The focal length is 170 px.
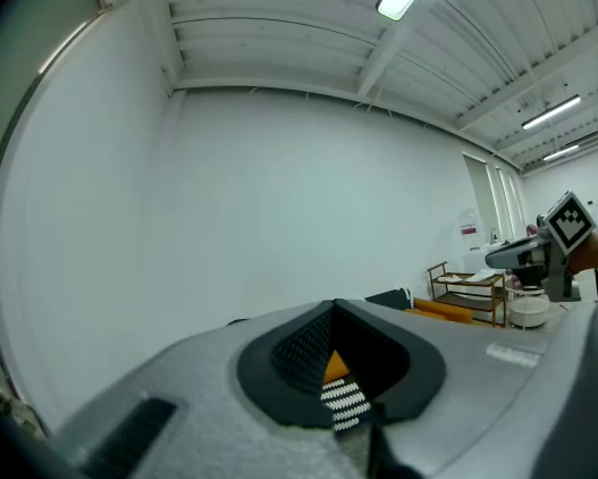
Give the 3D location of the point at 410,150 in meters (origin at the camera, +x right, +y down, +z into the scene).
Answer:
(1.355, -1.092, 1.654)

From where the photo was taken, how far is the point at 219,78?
44.99 inches

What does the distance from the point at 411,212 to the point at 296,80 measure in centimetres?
181.6

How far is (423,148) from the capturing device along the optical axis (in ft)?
5.618

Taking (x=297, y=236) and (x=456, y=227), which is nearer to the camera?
(x=297, y=236)

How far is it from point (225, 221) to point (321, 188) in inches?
32.74

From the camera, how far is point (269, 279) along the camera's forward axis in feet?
4.292

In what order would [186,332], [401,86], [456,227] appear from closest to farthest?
[186,332], [401,86], [456,227]

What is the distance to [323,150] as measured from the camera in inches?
57.50

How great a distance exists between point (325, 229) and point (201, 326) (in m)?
1.232

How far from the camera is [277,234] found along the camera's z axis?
1343mm

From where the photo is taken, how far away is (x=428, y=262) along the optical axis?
1557mm

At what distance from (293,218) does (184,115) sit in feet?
4.791

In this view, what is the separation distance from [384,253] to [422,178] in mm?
1119

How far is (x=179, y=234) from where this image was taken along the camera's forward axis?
1.222 m

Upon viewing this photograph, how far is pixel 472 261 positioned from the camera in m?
1.378

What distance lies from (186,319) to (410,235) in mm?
2131

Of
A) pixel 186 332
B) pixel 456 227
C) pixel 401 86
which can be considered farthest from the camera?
pixel 456 227

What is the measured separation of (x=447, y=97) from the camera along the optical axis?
1.269m

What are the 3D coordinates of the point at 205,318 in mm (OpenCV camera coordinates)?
(-706, 598, 1209)

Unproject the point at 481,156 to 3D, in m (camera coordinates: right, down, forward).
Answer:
(3.755, -1.660, 2.072)

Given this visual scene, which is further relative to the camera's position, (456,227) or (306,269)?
(456,227)
